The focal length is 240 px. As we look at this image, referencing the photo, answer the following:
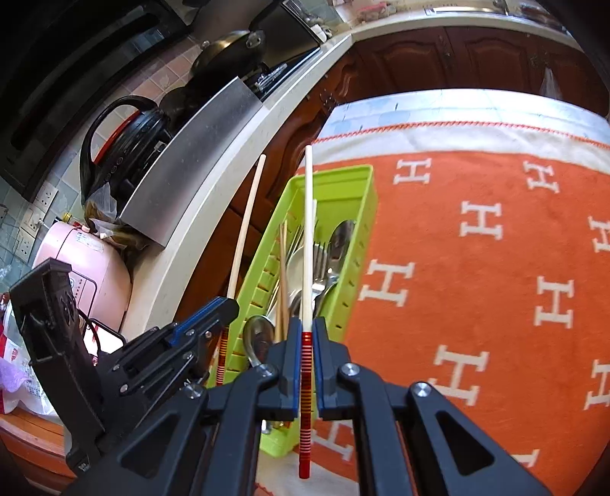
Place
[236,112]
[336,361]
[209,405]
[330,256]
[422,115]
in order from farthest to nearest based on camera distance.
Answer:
[236,112]
[422,115]
[330,256]
[336,361]
[209,405]

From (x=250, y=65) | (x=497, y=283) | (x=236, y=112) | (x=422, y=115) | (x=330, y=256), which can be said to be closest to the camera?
(x=497, y=283)

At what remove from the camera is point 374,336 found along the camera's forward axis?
0.20 m

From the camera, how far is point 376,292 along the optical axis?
21.7cm

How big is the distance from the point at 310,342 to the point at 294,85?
500 millimetres

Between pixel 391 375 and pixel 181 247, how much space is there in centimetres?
29.0

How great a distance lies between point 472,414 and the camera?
0.390ft

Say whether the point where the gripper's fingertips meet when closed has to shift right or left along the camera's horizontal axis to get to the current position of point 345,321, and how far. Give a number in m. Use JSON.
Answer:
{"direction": "right", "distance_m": 0.037}

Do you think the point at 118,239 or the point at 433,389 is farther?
the point at 118,239

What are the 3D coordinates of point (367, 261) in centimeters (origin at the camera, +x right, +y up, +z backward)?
(6.5, 0.2, -23.8)

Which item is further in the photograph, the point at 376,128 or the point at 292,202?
the point at 376,128

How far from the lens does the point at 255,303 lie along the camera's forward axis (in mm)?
263

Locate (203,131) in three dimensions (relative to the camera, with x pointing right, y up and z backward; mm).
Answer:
(-174, 225, -325)

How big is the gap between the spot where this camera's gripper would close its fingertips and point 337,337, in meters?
0.08

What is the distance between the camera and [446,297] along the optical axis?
17.7 cm

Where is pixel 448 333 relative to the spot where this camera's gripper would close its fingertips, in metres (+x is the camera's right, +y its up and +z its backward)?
(0.119, -0.023, -0.034)

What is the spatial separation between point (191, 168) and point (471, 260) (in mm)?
399

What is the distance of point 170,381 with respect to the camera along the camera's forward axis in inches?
3.82

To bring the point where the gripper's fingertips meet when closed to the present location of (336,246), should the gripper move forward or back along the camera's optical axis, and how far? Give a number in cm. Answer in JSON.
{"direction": "forward", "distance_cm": 10.6}

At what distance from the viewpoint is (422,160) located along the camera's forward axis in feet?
0.83

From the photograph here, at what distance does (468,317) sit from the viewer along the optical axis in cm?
15.9

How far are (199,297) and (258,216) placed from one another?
176 mm

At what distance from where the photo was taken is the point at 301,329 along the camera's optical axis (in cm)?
11.2

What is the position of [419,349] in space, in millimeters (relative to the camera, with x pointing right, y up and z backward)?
(96, -73, -171)

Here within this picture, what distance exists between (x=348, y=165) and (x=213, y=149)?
0.23 meters

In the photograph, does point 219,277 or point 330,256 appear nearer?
point 330,256

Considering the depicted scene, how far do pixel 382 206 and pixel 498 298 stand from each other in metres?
0.16
